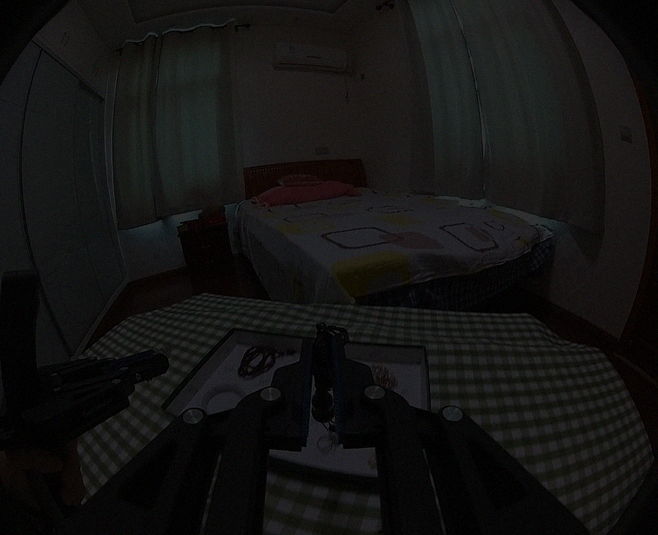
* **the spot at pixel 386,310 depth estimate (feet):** 1.8
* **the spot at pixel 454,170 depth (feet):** 5.0
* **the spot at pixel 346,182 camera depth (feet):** 8.9
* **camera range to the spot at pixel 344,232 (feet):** 2.8
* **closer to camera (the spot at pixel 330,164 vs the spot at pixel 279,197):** spot at pixel 279,197
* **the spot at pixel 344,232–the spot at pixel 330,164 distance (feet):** 6.8
